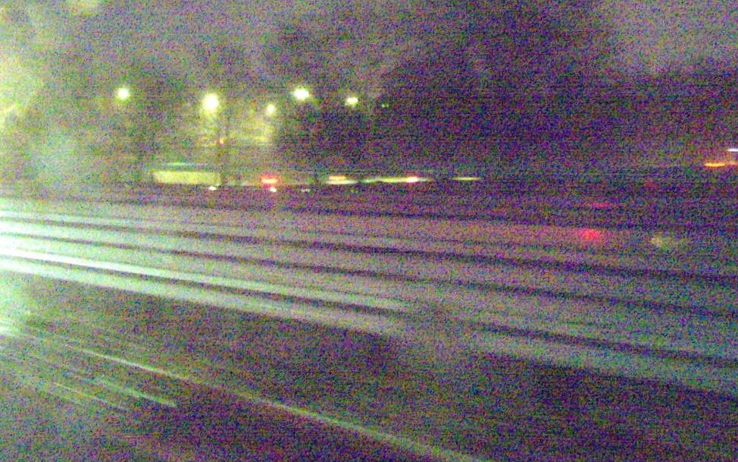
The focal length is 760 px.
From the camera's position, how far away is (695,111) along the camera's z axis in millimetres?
65729

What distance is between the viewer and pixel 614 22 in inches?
1253

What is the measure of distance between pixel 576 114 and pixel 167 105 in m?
27.8

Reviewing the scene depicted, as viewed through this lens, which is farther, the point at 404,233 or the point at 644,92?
the point at 644,92

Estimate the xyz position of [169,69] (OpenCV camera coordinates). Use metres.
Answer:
(-14.80, -11.55, 54.26)

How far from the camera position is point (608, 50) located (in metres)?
33.9

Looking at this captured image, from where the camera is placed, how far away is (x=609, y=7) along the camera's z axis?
104 feet

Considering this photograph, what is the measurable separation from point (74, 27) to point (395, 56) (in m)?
14.2

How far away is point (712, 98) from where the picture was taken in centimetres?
6527

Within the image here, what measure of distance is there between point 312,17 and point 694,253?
3712 cm

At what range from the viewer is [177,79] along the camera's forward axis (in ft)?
170

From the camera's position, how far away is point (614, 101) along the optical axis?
35.2 meters

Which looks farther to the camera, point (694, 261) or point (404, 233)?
point (404, 233)

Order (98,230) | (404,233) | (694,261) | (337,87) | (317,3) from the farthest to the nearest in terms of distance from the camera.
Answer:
(317,3)
(337,87)
(98,230)
(404,233)
(694,261)

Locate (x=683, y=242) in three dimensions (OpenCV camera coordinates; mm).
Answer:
(1237, 36, 3124)

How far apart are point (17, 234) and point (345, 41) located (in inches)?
1313

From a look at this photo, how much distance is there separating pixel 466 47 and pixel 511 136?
20.2 feet

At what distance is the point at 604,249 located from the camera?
333cm

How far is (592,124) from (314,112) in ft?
41.6

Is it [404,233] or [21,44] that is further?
[21,44]

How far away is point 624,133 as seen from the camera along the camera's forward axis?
3528cm

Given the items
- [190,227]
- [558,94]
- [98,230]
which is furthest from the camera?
[558,94]

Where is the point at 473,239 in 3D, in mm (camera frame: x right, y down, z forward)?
(491, 31, 3664)
